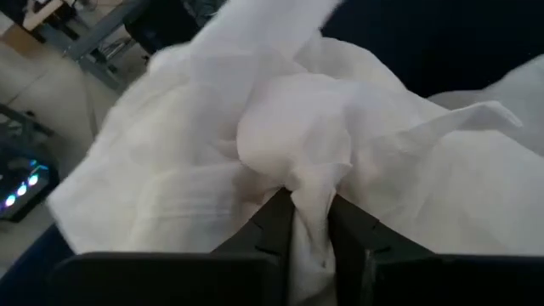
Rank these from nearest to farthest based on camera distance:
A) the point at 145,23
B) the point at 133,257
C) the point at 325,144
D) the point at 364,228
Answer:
the point at 133,257
the point at 364,228
the point at 325,144
the point at 145,23

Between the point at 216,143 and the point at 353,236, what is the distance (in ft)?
0.269

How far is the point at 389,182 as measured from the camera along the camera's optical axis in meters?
0.126

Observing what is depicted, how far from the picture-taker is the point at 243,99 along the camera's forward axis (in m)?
0.134

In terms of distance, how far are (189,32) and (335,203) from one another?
94.98 inches

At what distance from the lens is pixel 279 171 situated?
0.109 meters

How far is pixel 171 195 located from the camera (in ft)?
0.381

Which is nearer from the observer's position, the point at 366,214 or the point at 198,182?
the point at 366,214

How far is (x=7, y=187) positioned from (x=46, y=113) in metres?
0.911

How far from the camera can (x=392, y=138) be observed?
12.4 cm

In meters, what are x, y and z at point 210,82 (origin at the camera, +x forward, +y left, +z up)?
(0.132, 0.031, 0.035)

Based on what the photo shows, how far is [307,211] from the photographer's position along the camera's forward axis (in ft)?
0.288

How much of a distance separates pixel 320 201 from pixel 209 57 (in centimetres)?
8.9

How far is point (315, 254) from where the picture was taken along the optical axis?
0.275 ft

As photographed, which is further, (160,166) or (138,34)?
(138,34)

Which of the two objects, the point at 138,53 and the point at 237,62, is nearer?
the point at 237,62

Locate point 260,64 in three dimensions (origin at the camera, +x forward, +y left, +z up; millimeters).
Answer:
(136, 7, 45)

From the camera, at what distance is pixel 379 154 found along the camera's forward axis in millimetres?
123

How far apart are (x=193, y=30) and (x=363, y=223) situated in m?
2.430

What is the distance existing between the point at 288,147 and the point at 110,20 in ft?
7.968

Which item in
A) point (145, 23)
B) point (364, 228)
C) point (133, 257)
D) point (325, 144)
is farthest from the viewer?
point (145, 23)

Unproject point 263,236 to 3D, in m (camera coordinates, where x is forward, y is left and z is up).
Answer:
(0.068, 0.003, -0.020)

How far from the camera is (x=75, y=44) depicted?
200.9 centimetres
